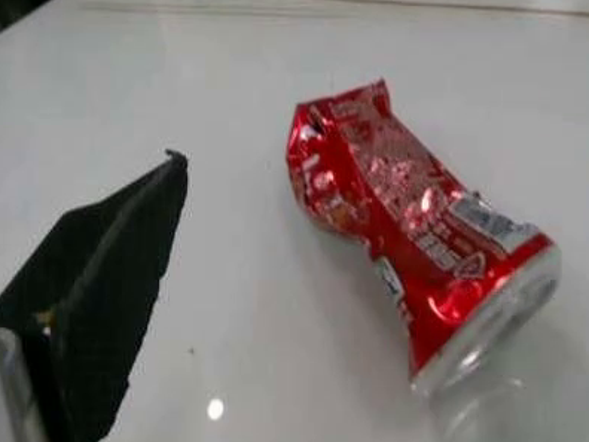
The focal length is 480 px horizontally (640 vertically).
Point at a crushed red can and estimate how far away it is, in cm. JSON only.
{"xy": [469, 273], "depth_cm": 13.2}
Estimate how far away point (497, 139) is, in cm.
24.0
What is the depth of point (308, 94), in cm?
29.8
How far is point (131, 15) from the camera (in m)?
0.427
